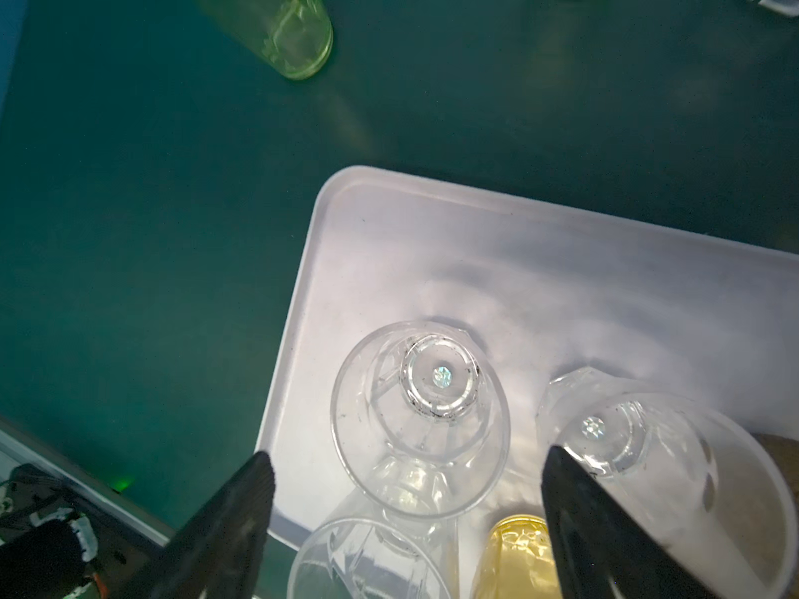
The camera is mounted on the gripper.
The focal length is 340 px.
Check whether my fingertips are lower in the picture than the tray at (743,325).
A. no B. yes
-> B. yes
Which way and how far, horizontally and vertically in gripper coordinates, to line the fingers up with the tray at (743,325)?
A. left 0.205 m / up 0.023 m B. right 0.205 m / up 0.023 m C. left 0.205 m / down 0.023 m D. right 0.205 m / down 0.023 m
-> D. right 0.205 m / down 0.023 m
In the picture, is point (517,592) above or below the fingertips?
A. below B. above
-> A. below
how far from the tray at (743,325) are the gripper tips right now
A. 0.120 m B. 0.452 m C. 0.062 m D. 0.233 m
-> D. 0.233 m
